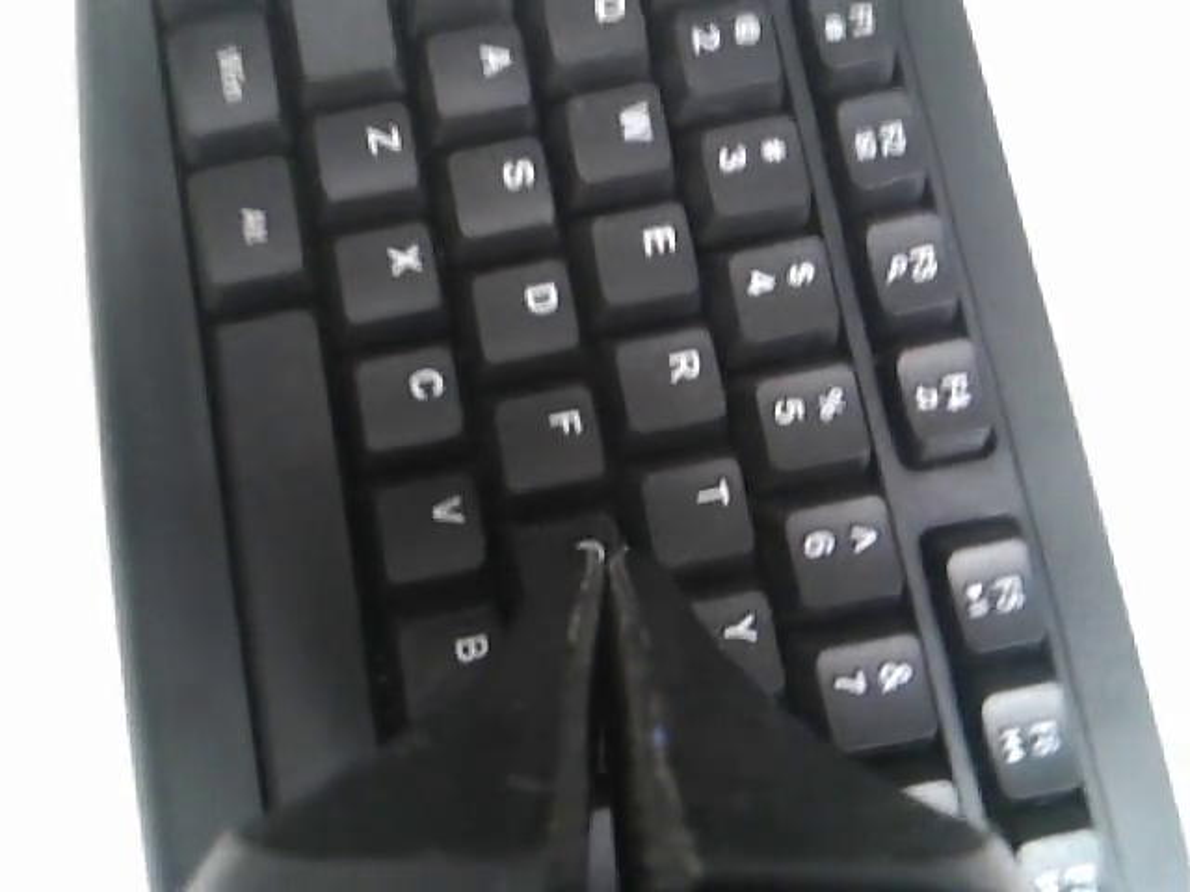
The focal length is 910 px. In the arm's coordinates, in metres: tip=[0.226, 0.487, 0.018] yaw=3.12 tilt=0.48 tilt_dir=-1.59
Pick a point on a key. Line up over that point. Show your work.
Key: at (300, 599)
Going straight down, the gripper lands at: (603, 655)
Error right in the image: about -0.043 m
Error up in the image: about 0.007 m
Image right, in the arm's axes = (cos(yaw), sin(yaw)) = (cos(3.12), sin(3.12)) = (-1.000, 0.022)
Image up, in the arm's axes = (-sin(yaw), cos(yaw)) = (-0.022, -1.000)
Move = error right * image right + error up * image up = -0.043 * (-1.000, 0.022) + 0.007 * (-0.022, -1.000) = (0.043, -0.008) m
Target = tip + move = (0.226, 0.487) + (0.043, -0.008) = (0.269, 0.479) m
Length of the move = sqrt(0.043^2 + (-0.008)^2) = 0.044 m
Lined up before the move (within 0.02 m)? 0.044 >= 0.02, so no
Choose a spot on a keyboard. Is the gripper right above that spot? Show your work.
Keyboard: at (460, 274)
Going straight down, the gripper lands at: (603, 655)
Error right in the image: about -0.022 m
Error up in the image: about 0.056 m
Image right, in the arm's axes = (cos(yaw), sin(yaw)) = (cos(3.12), sin(3.12)) = (-1.000, 0.022)
Image up, in the arm's axes = (-sin(yaw), cos(yaw)) = (-0.022, -1.000)
Move = error right * image right + error up * image up = -0.022 * (-1.000, 0.022) + 0.056 * (-0.022, -1.000) = (0.021, -0.056) m
Target = tip + move = (0.226, 0.487) + (0.021, -0.056) = (0.247, 0.431) m
Length of the move = sqrt(0.021^2 + (-0.056)^2) = 0.060 m
Lined up (within 0.02 m)? 0.060 >= 0.02, so no
